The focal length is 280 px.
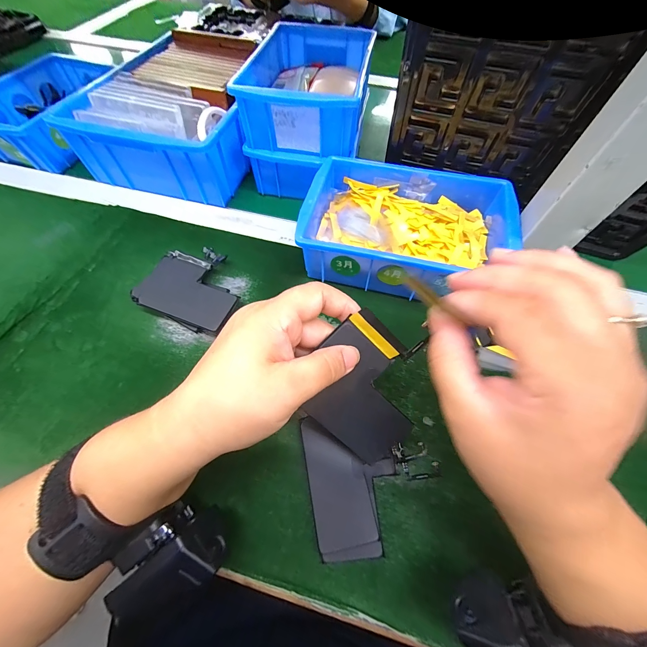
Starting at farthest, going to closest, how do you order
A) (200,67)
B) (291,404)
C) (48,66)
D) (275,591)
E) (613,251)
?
1. (48,66)
2. (200,67)
3. (613,251)
4. (275,591)
5. (291,404)

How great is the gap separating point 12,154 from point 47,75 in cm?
16.2

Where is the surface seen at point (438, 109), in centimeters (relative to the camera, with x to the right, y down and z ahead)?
(10.6, -19.7, 26.0)

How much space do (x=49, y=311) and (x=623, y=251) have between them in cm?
62.3

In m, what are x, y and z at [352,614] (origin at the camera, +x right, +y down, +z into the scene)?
(0.019, 0.184, 0.178)

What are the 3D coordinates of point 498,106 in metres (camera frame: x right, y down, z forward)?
(0.149, -0.185, 0.240)

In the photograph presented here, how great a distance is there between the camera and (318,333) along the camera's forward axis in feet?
0.566

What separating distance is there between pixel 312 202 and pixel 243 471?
24.7 centimetres

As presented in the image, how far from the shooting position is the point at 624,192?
20.1 centimetres

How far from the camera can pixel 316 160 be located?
0.322 m

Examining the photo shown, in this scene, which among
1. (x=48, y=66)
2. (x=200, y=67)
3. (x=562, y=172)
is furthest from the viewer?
(x=48, y=66)

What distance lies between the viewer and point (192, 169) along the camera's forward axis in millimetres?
329

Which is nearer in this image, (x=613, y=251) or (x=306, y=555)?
(x=306, y=555)

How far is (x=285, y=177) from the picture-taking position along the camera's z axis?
0.361 meters

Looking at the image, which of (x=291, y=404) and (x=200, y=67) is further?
(x=200, y=67)

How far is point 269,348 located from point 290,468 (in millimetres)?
131

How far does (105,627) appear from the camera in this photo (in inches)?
12.95

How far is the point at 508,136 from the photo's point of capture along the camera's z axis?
257 millimetres

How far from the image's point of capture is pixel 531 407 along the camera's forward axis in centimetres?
10.6

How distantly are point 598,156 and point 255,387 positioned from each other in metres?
0.262

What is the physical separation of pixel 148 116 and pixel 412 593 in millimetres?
532

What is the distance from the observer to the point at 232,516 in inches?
8.04

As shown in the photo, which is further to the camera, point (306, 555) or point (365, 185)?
point (365, 185)
